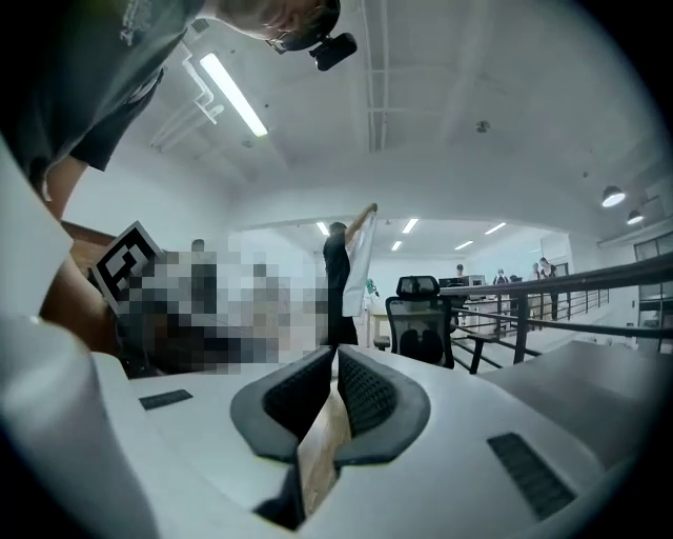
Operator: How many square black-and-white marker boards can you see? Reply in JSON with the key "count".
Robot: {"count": 1}
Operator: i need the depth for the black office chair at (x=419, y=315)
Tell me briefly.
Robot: 1.11 m.
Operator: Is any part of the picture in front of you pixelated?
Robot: Yes, on the left side.
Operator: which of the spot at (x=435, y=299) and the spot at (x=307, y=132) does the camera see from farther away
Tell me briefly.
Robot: The spot at (x=307, y=132), I'd say.
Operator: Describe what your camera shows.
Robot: Beyond your dark gripper jaws is a bright white indoor space with a person holding up a pale cloth, an office chair, railings, someone leaning in close at the upper left, and more people in the background.
